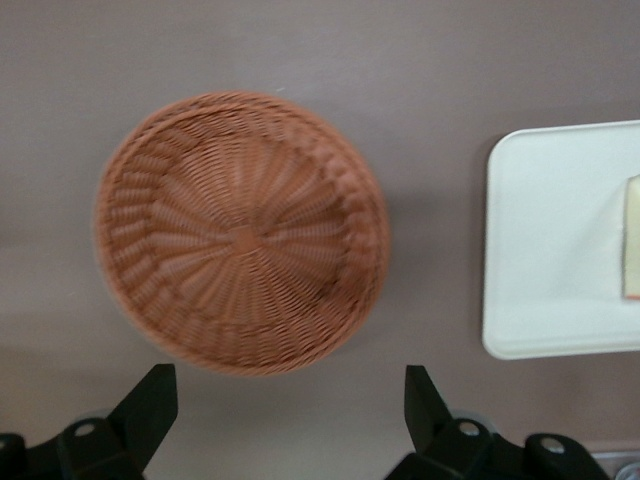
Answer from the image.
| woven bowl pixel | (241, 235) |
